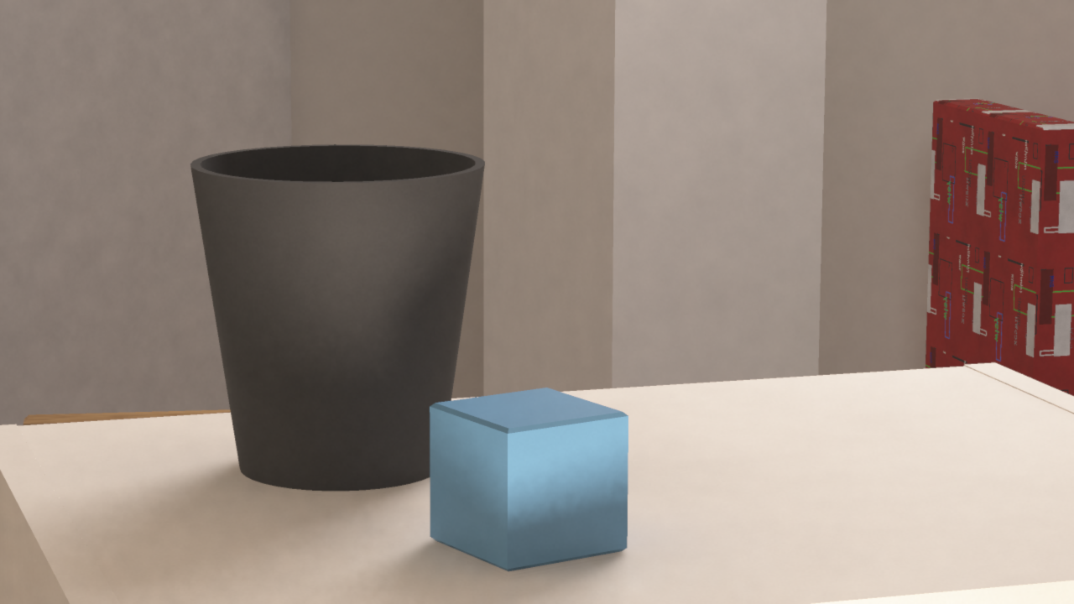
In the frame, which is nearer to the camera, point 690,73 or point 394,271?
point 394,271

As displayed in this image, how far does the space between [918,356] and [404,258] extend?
3505mm

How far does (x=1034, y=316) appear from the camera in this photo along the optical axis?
3709 millimetres

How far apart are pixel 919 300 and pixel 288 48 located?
1.33 meters

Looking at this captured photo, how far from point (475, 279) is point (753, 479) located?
3.93 metres

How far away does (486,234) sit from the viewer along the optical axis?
12.812ft

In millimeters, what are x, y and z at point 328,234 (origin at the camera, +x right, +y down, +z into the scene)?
(-62, -20, 831)

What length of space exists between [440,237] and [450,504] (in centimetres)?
9.6

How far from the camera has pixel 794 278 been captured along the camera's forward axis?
11.240ft

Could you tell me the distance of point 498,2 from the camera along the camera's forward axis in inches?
149.05

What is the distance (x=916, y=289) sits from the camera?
4.27m

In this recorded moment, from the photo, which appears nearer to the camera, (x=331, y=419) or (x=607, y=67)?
(x=331, y=419)

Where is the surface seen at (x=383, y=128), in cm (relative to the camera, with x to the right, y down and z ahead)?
(-26.9, -30.3, 487.9)

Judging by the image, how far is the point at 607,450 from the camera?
781 mm

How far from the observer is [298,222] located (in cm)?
83.1

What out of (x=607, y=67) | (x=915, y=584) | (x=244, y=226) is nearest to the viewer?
(x=915, y=584)

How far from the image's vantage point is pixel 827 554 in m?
0.79
